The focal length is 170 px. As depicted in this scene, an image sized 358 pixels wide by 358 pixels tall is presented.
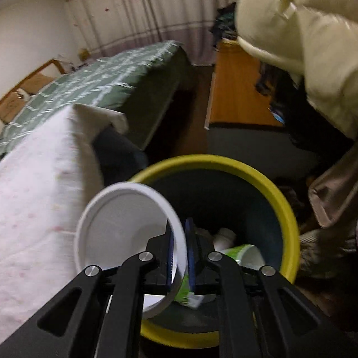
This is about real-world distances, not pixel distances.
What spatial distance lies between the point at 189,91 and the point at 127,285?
2.102 meters

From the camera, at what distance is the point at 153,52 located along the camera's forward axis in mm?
1175

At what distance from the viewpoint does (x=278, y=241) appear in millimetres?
164

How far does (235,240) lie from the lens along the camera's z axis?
0.979 feet

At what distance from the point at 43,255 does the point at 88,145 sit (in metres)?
0.238

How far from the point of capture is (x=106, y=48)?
211.9cm

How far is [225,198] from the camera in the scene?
0.812ft

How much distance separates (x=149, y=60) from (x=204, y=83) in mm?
1114

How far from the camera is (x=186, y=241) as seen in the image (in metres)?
0.097

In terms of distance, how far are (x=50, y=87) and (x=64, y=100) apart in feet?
3.732

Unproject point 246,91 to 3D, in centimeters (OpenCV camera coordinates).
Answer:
(25.5, -33.1, 54.8)

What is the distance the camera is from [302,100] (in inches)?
8.02

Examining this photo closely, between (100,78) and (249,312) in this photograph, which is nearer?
(249,312)

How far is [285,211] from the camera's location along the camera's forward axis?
16.0cm

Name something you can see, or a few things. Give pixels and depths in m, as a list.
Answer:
- green-and-white cup [246,250]: 0.185 m
- white paper cup [124,238]: 0.141 m

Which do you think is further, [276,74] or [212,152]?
[212,152]

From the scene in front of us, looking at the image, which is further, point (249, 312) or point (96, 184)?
point (96, 184)

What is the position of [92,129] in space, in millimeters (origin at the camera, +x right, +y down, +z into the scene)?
(-203, -118, 353)
